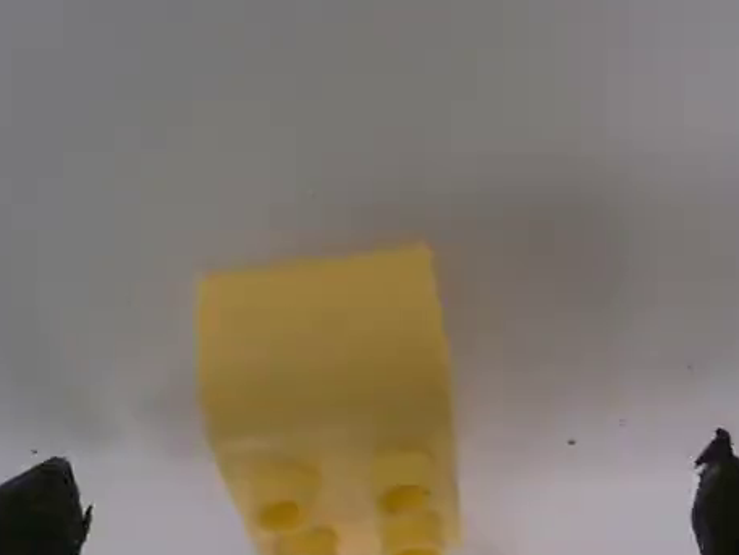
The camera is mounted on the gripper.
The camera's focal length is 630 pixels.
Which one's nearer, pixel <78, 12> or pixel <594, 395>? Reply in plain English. Between pixel <594, 395> and pixel <78, 12>, the nearer to the camera turns out to be pixel <78, 12>.
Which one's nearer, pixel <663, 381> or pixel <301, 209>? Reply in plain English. Between pixel <301, 209> and pixel <663, 381>, the nearer to the camera turns out to be pixel <301, 209>.
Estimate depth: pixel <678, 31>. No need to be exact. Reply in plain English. The distance between the lens and pixel <678, 31> is 3 in.
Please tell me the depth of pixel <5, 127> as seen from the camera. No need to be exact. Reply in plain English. Seen from the camera, pixel <5, 127> lies at a depth of 3 in.
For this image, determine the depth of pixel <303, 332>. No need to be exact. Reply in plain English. The picture puts pixel <303, 332> at a depth of 3 in.
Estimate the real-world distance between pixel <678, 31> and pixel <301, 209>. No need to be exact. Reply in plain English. Straight-line distance, pixel <678, 31> to pixel <301, 209>: 2 in.
